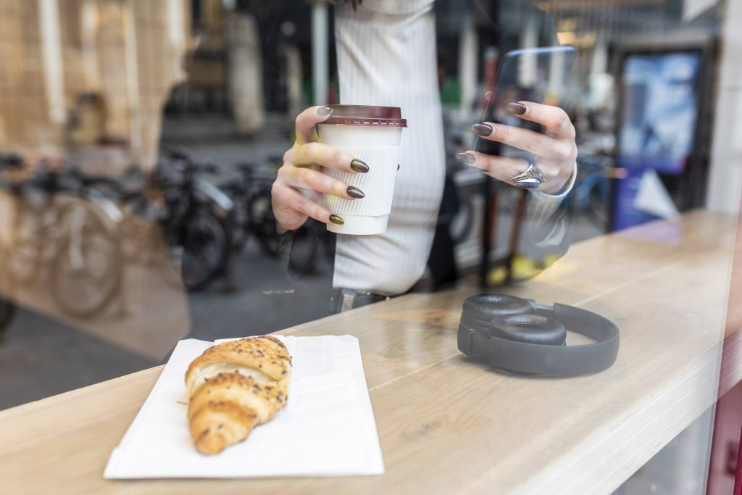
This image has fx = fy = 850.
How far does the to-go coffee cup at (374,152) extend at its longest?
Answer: About 11.7 cm, I think.
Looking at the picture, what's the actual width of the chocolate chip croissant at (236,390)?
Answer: About 7.4 cm, judging by the image.
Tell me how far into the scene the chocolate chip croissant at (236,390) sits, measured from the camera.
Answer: Depth: 65.4 cm.
